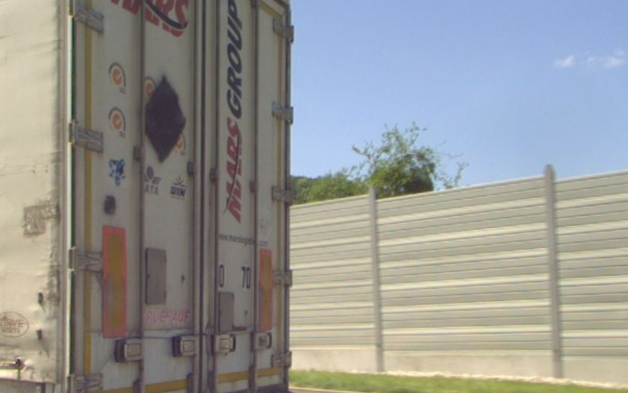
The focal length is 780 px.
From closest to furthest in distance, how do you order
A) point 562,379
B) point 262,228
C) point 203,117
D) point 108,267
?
1. point 108,267
2. point 203,117
3. point 262,228
4. point 562,379

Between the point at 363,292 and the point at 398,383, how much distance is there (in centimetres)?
438

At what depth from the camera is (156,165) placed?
145 inches

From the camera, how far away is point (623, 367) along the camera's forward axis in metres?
15.8

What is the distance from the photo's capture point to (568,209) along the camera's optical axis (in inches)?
654

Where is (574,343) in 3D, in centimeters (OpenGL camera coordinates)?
(512, -284, -1629)

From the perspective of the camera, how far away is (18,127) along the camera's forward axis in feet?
12.8

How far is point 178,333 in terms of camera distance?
390cm

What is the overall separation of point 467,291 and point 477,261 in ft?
2.18

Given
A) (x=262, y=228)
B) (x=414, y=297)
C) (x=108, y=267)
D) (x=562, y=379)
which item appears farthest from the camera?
(x=414, y=297)

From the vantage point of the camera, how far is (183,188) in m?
4.00

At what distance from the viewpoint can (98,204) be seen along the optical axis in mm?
3641

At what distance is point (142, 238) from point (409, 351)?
15.2 m

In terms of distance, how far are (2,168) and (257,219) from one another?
1523 millimetres

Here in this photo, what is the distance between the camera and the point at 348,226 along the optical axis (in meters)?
19.3

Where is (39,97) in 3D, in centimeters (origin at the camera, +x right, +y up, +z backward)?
(-137, 48, -386)

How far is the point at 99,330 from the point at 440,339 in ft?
49.0

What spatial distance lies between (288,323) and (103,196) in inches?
73.7

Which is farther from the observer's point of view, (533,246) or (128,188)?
(533,246)

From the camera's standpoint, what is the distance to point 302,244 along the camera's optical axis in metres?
5.38

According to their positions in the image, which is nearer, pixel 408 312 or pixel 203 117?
pixel 203 117

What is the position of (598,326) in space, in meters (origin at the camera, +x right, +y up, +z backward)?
(5.48, -2.48, -16.10)

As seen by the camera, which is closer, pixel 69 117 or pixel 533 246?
pixel 69 117
